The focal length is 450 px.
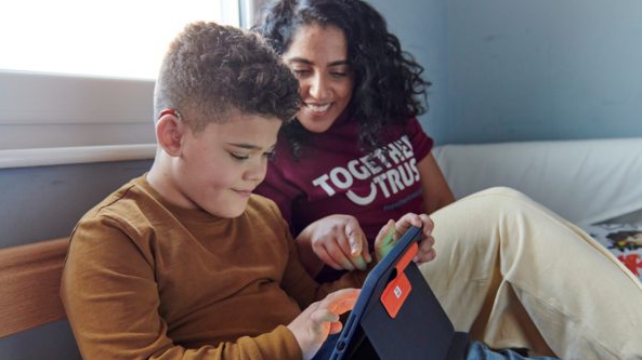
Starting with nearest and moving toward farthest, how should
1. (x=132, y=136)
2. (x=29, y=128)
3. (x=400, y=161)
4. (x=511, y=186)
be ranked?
(x=29, y=128)
(x=132, y=136)
(x=400, y=161)
(x=511, y=186)

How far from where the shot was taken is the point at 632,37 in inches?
55.6

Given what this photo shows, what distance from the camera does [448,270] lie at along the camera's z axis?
0.72m

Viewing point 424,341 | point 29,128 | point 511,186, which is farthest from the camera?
point 511,186

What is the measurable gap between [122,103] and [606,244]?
1065 millimetres

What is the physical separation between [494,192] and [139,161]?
61 centimetres

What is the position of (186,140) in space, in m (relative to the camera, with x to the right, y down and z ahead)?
(-0.17, -0.05, 0.56)

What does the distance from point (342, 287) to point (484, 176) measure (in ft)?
3.01

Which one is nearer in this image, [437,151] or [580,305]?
[580,305]

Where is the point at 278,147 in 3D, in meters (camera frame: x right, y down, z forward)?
(-0.09, -0.07, 0.91)

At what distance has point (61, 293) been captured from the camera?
52 centimetres

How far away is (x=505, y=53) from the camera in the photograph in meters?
1.66

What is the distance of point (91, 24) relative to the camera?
2.63 feet

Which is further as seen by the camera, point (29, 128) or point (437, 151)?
point (437, 151)

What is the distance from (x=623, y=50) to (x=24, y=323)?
1.70 m

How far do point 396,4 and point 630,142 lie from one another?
83 cm

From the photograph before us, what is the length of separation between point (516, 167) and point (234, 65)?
3.76 feet

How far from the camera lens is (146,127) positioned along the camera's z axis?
0.82 m

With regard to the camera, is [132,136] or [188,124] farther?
[132,136]

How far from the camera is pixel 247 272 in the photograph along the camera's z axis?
2.03 feet

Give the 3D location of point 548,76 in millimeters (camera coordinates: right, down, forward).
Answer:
(801, -366, 1576)

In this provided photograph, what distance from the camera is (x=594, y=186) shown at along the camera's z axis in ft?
4.28

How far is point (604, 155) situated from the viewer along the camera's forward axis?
130cm
